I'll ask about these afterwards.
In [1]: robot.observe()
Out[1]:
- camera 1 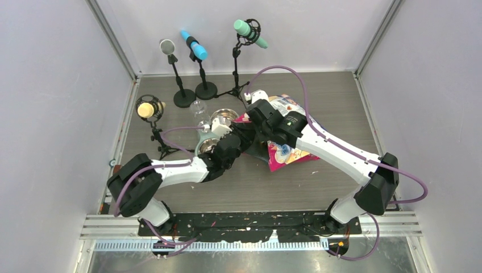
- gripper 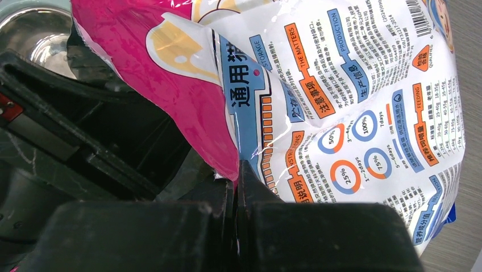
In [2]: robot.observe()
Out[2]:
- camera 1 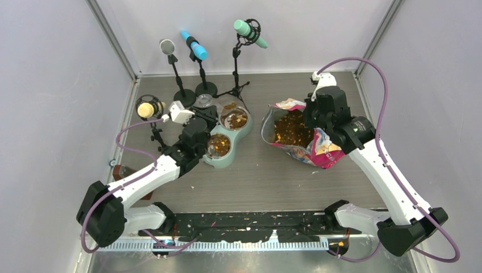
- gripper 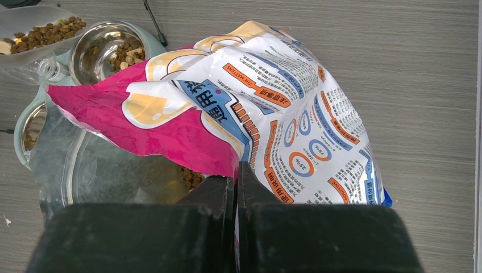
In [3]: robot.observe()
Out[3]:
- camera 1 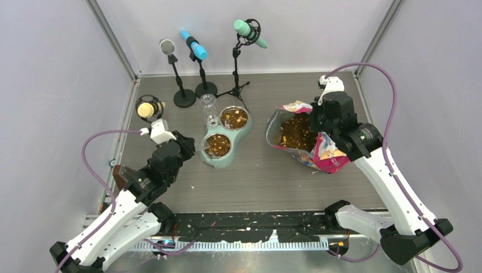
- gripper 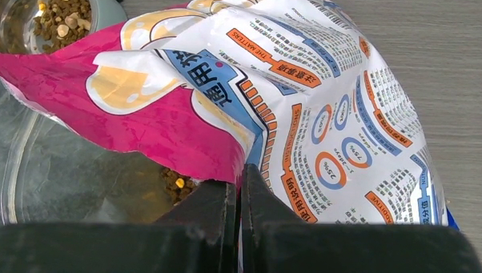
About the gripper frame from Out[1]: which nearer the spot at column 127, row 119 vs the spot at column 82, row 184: The spot at column 82, row 184.
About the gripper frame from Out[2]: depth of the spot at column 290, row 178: 7.5 in.
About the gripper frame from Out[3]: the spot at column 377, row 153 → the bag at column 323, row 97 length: 1.8 in.
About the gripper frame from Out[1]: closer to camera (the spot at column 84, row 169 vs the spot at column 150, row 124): The spot at column 84, row 169.
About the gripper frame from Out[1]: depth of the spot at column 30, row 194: 4.6 in.
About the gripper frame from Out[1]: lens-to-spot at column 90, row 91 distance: 5.3 in.
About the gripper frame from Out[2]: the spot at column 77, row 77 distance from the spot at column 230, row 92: 13.7 in.
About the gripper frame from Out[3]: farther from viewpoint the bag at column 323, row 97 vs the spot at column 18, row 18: The spot at column 18, row 18.
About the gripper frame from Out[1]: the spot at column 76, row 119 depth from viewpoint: 5.2 in.
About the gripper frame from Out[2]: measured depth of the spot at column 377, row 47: 16.9 in.
